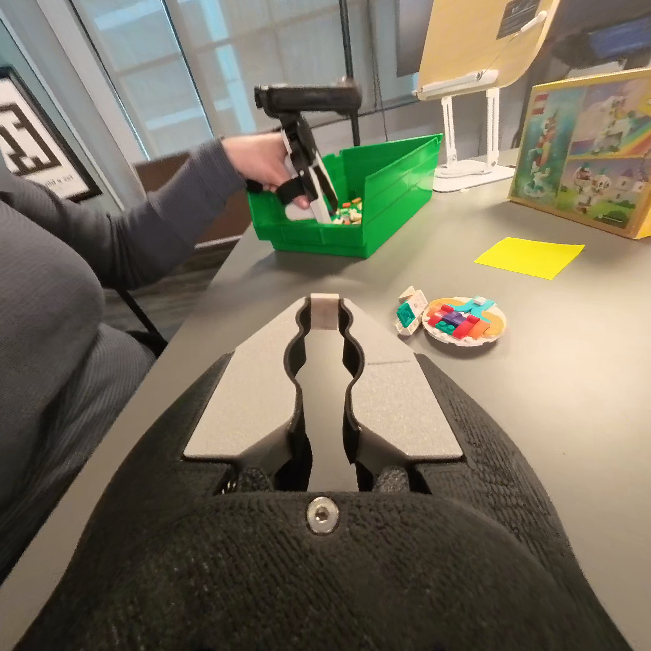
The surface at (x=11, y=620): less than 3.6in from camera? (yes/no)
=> no
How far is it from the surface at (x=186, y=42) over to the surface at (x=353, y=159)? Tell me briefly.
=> 111.4in or so.
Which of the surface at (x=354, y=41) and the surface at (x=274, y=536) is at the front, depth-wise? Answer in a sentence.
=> The surface at (x=274, y=536) is nearer the lens.
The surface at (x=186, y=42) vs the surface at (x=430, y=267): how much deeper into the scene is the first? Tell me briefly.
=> Around 74.8in deeper.
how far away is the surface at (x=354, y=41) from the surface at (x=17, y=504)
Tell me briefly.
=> approx 124.6in
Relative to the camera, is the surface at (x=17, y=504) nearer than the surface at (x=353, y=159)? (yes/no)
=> yes
